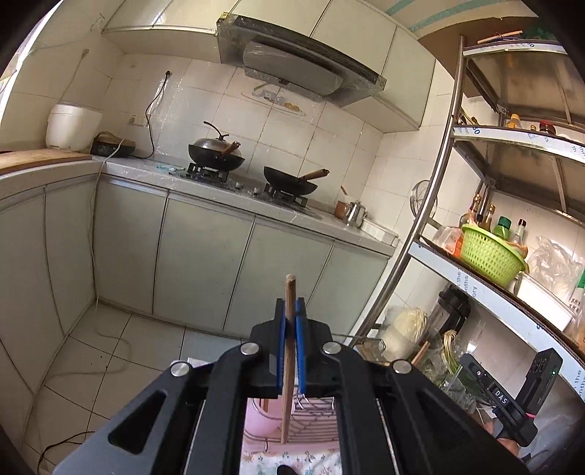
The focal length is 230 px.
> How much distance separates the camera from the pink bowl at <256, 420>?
Roughly 25.9 cm.
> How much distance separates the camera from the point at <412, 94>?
Roughly 101.5 cm.
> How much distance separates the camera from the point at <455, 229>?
Roughly 52.6 cm.
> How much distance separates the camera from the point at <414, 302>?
Roughly 95.2 cm.
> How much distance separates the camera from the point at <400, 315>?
Roughly 65.1 cm.
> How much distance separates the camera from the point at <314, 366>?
Roughly 7.5 cm.
